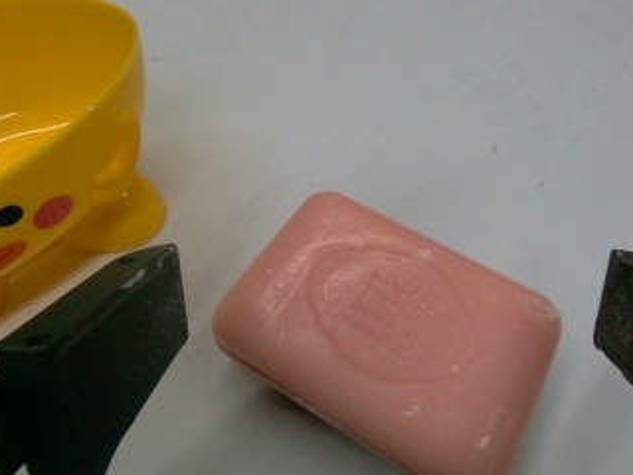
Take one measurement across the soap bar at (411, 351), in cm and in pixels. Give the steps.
True size ~ 7.4 cm
Edge pixels: (248, 270), (531, 411)
Apparent size = sqrt((531 - 248)**2 + (411 - 270)**2) = 316 px
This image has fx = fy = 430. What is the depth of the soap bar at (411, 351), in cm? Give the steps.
Distance = focal length * true size / apparent size = 430 * 7.4 / 316 = 10.1 cm
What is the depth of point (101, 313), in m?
0.065
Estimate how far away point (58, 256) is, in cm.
14.1
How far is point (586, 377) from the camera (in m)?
0.123
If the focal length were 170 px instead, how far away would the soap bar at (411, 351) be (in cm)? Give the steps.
Distance = focal length * true size / apparent size = 170 * 7.4 / 316 = 4.0 cm
